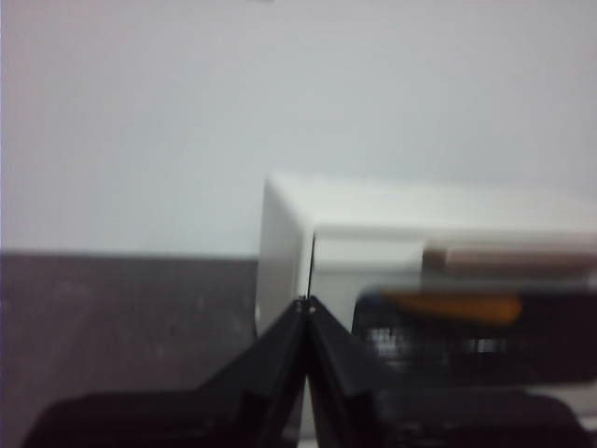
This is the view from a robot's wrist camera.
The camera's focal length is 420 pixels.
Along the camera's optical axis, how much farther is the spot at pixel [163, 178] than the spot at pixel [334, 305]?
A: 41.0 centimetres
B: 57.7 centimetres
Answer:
A
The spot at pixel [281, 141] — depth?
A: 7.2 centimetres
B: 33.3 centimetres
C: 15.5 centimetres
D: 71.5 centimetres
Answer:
D
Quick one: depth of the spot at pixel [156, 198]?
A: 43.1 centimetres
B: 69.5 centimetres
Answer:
B
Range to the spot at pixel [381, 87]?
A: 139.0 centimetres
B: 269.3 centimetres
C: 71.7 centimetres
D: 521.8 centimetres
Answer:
C
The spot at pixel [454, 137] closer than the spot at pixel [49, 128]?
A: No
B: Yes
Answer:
A
